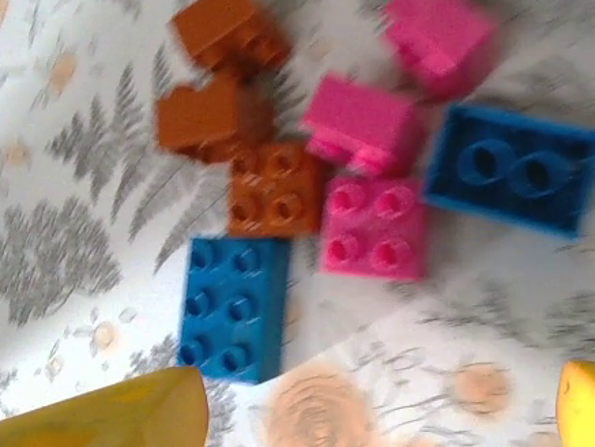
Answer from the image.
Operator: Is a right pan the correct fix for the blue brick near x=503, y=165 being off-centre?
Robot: Yes
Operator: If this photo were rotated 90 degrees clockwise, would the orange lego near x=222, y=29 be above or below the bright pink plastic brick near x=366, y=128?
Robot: Above
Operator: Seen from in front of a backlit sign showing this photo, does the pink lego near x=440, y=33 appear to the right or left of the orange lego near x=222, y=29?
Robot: Right
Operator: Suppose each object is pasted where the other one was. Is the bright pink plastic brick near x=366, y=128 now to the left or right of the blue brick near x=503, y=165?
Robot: Right
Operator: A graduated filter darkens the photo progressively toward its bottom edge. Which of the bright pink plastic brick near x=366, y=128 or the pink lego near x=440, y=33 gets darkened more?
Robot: The bright pink plastic brick
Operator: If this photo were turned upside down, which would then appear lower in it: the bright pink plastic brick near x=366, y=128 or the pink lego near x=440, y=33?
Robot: The pink lego
